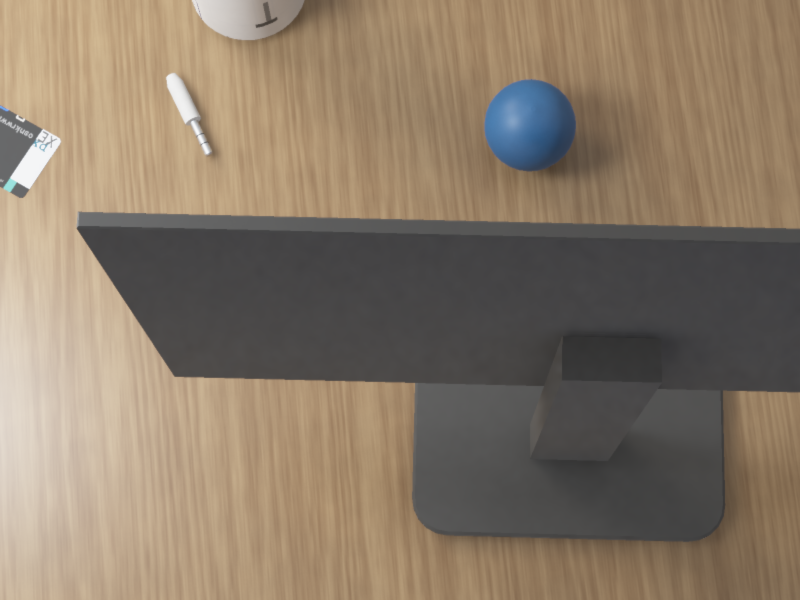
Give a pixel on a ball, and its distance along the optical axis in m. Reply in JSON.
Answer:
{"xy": [530, 125], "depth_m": 1.199}

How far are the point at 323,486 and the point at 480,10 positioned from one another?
15.09 inches

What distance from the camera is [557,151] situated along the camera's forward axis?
121.3 centimetres

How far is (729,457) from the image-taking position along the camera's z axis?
1.203 meters

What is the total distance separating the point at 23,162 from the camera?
1.262m

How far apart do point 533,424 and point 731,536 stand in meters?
0.165

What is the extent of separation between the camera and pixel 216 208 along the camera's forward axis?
1253mm

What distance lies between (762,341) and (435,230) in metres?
0.264

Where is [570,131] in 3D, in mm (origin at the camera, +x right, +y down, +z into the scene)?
(123, -121, 1215)

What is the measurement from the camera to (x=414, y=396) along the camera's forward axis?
121.6cm

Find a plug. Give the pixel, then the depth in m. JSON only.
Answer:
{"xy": [187, 110], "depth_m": 1.259}

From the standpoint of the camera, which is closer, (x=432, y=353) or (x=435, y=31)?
(x=432, y=353)

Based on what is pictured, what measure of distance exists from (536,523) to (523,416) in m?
0.076

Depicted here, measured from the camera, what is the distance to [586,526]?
1.181m

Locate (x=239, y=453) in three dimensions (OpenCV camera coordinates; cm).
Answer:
(-11.5, 11.0, 120.6)

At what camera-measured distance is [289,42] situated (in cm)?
128.6

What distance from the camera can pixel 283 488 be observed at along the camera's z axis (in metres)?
1.200

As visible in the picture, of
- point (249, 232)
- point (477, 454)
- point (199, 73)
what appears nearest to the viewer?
point (249, 232)

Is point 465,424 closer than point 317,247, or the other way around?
point 317,247
